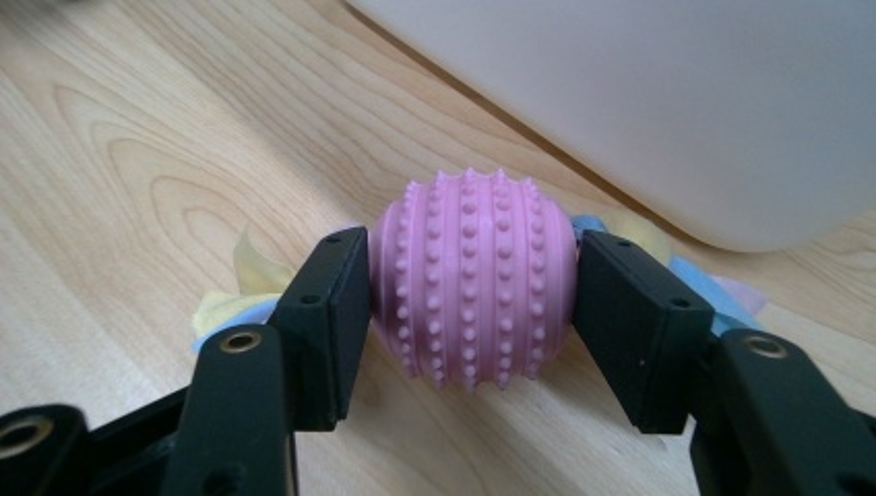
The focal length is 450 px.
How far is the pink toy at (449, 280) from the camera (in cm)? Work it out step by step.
Real size ≈ 4.4 cm
Endpoints: (372, 280), (573, 280)
Size in pixels = 573 − 372 = 201 px
Distance = focal length × real size ÷ size in pixels = 450 × 4.4 ÷ 201 = 9.9 cm
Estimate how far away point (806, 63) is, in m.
0.096
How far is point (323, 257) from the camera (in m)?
0.090
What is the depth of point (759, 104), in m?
0.109
